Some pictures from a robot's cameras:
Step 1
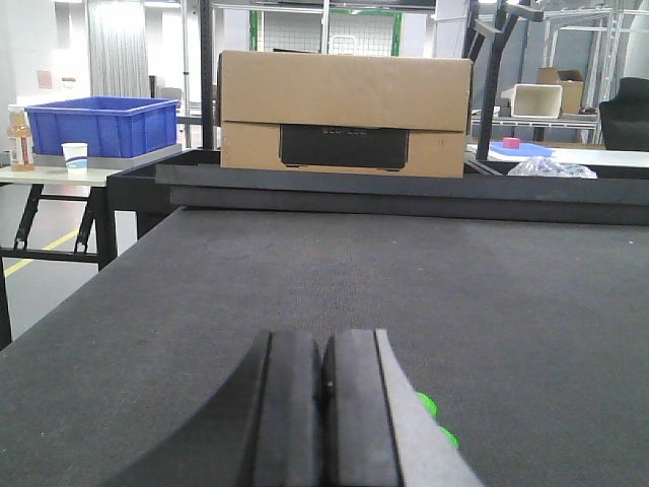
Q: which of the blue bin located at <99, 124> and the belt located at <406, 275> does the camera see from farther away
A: My answer is the blue bin.
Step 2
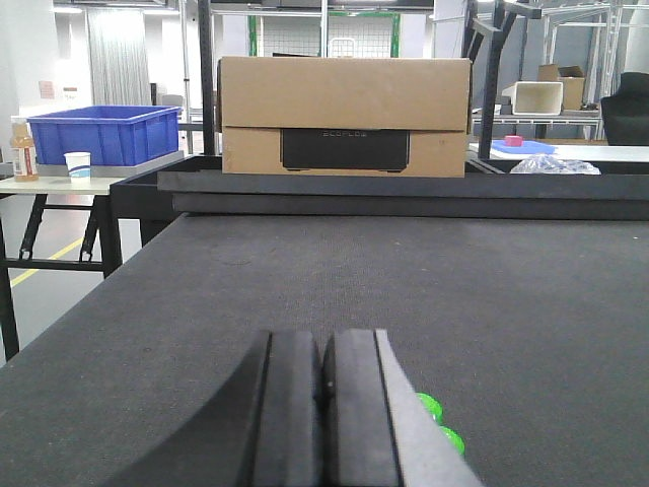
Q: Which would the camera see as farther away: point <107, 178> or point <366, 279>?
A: My answer is point <107, 178>.
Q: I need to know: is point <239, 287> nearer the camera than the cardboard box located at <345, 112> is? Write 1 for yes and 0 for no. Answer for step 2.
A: 1
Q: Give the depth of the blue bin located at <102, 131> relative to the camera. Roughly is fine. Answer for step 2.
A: That's 146cm.
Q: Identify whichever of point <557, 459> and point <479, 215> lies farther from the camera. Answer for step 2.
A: point <479, 215>
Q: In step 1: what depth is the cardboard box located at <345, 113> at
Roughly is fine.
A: That's 91cm.
